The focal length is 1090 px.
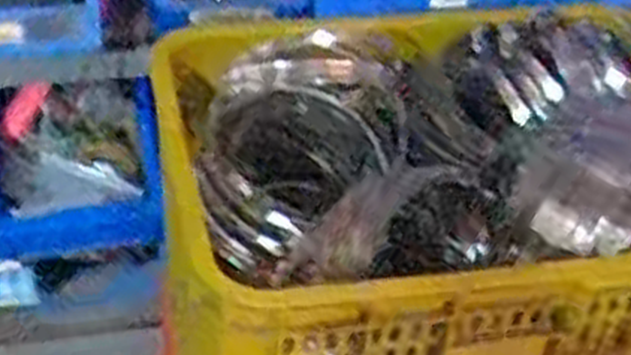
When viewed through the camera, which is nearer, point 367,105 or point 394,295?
point 394,295

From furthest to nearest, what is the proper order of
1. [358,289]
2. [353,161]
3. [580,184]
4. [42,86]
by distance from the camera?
[42,86], [353,161], [580,184], [358,289]

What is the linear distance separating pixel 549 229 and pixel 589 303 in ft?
0.31

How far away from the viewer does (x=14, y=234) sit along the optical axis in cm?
127.8

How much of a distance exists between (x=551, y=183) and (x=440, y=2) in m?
0.27

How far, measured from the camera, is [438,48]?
1.10 m

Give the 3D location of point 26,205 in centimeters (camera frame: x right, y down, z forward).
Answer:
(-32.9, 3.3, 125.2)

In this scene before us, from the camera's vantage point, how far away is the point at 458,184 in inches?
39.63

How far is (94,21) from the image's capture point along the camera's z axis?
1153 millimetres

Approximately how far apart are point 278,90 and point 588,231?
309mm

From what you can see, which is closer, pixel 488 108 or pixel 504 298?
pixel 504 298

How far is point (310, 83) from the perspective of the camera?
39.91 inches

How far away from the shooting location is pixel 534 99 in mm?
1011

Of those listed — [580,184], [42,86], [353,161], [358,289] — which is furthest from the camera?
[42,86]

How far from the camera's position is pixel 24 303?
4.374 feet

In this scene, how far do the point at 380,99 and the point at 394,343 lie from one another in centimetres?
25.5

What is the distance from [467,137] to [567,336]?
0.20 m

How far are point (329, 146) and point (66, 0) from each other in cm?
32.0

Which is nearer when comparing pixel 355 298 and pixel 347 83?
pixel 355 298

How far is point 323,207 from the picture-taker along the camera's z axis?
1.11m

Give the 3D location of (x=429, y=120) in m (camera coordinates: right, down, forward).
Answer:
(0.108, -0.053, 1.029)

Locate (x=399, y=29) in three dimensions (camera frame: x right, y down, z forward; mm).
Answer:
(86, -150, 1118)

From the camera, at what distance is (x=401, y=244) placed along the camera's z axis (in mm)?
1033
